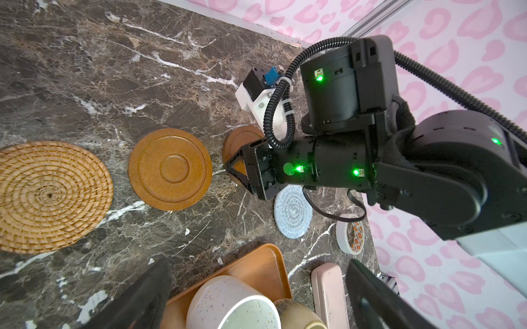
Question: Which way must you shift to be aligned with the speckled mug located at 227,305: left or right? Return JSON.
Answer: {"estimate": "left"}

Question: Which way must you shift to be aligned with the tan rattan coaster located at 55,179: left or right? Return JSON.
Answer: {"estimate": "left"}

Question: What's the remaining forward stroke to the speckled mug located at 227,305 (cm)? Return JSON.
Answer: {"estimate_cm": 4.9}

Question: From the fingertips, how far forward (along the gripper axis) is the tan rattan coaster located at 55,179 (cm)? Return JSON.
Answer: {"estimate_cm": 10.9}

